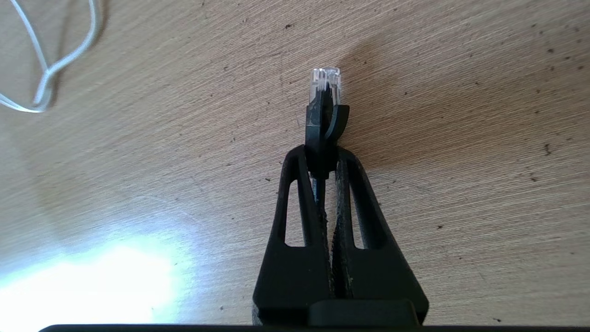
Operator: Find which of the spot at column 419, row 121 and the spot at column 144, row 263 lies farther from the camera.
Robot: The spot at column 144, row 263
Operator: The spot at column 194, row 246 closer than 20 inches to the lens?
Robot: Yep
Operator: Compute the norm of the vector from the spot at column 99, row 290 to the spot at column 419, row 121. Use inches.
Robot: 9.5 inches
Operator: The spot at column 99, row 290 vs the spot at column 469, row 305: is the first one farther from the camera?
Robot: Yep
